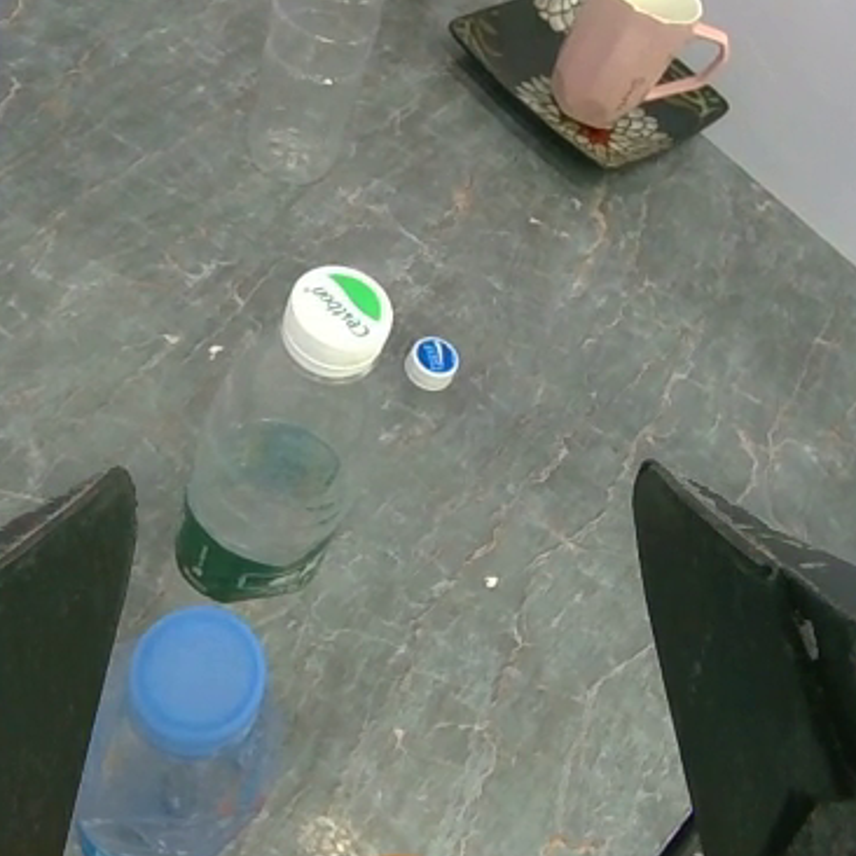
First claim: the cap at x=197, y=674 is not nearer the camera than the bottle at x=270, y=494. Second claim: the bottle at x=270, y=494 is not nearer the camera than the cap at x=197, y=674. Which is mistaken, the second claim or the first claim?
a: the first claim
b: the second claim
-> a
With only the camera's flash lighting them and equally reflective surfaces, which should I tell someone will look brighter, the cap at x=197, y=674 or the bottle at x=270, y=494?
a: the cap
b: the bottle
-> a
Which side should I shove the cap at x=197, y=674 from, left or right, so it slides out of the frame across the closer side edge?
a: left
b: right
-> b
In the picture, is moving to the cap at x=197, y=674 from the centre a move towards or away from the left edge?
a: towards
b: away from
-> a
